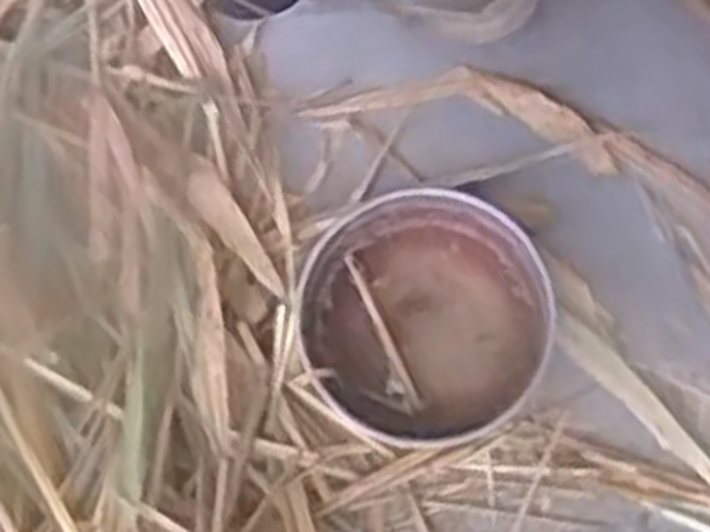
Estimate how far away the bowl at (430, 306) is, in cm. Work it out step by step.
Opposite edges: (296, 313), (556, 314)
Physical size ≈ 17.1 cm
Size in pixels = √((556 - 296)² + (314 - 313)²) = 260 px
Focal length ≈ 1240 px
Depth = focal length · physical size / size in pixels = 1240 · 17.1 / 260 = 81.6 cm
